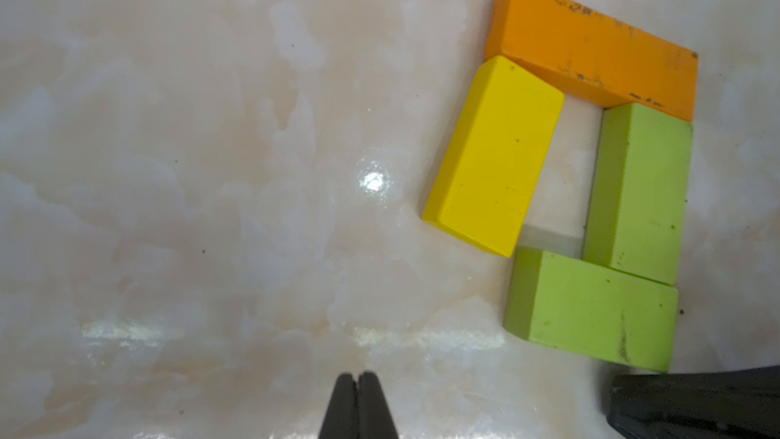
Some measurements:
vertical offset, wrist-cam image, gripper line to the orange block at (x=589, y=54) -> Up 2.3 inches
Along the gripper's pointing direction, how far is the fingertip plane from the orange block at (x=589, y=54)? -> Approx. 3.4 inches
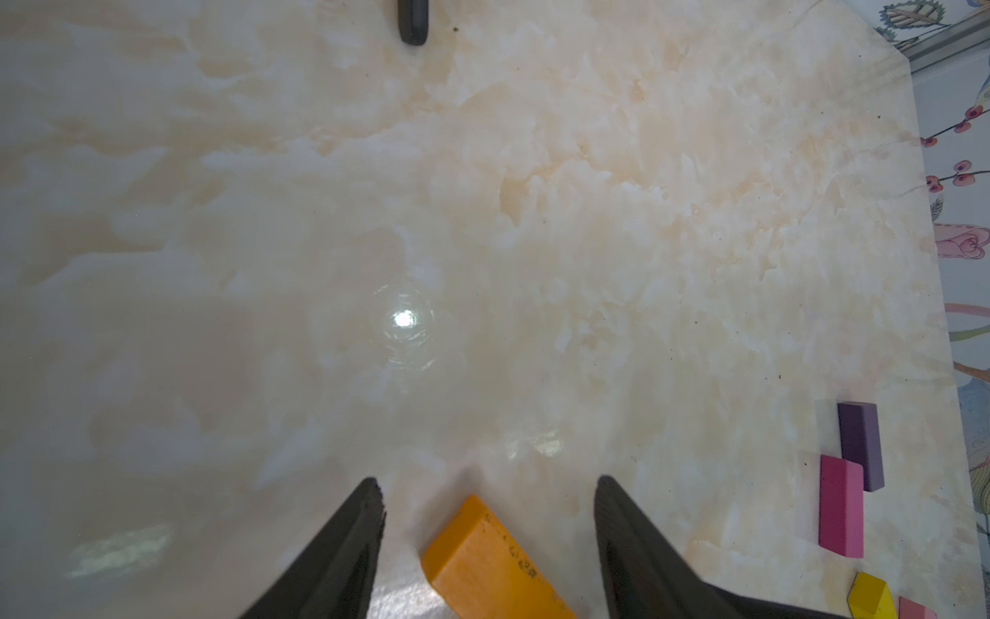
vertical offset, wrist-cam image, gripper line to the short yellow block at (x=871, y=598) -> Down 8.5 inches
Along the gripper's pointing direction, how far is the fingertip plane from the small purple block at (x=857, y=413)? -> Approx. 5.6 inches
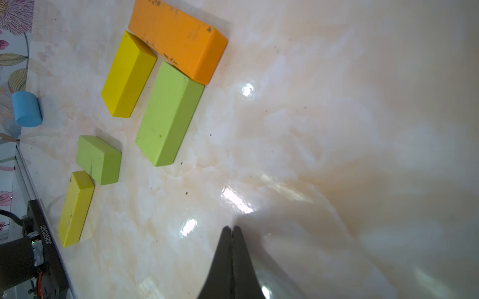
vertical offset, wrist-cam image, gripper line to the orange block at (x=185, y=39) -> Up 3.8 inches
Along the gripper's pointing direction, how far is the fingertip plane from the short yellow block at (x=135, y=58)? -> Approx. 3.0 inches
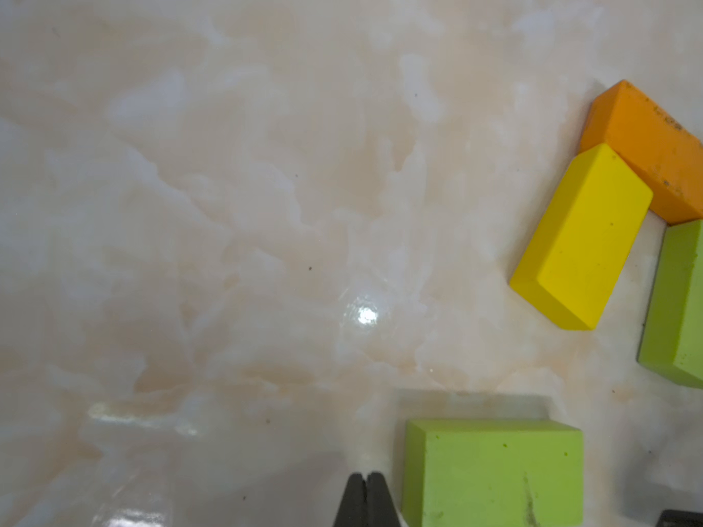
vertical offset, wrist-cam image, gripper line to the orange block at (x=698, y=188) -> Up 2.5 inches
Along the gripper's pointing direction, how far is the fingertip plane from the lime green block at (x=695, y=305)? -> Approx. 2.3 inches
